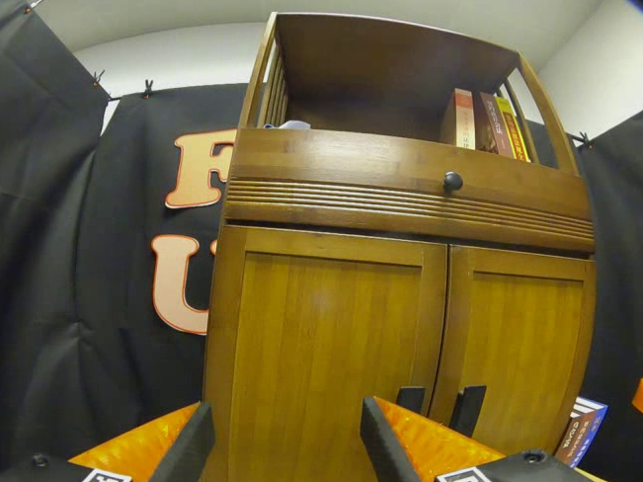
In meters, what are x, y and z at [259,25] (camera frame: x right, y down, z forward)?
(-0.303, -1.437, 1.407)

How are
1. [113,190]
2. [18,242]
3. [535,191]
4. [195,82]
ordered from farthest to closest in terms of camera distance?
1. [195,82]
2. [113,190]
3. [18,242]
4. [535,191]

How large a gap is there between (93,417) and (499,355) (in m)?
1.166

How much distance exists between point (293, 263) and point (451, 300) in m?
0.208

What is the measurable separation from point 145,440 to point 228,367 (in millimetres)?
271

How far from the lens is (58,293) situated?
71.6 centimetres

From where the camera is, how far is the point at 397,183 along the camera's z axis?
408 mm

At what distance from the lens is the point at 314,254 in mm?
376

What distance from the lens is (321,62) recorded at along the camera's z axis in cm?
74.0

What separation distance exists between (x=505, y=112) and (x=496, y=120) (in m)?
0.059

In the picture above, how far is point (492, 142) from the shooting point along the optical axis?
0.603 m

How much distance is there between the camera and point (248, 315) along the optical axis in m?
0.356

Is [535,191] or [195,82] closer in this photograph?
[535,191]

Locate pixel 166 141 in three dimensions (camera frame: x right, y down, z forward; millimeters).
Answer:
(-558, -429, 1015)

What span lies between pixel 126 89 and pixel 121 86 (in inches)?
2.09

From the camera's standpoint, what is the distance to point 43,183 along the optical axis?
2.244ft

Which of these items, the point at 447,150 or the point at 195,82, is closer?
the point at 447,150

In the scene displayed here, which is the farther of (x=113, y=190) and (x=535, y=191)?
(x=113, y=190)

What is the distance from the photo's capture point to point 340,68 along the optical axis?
762mm

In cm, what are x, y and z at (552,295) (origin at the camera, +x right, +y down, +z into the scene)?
(35.8, 8.5, 38.2)

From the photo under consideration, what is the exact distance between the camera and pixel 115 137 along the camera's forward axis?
97.3cm

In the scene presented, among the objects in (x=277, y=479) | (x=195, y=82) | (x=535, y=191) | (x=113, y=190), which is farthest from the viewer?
(x=195, y=82)

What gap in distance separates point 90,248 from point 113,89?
933 mm
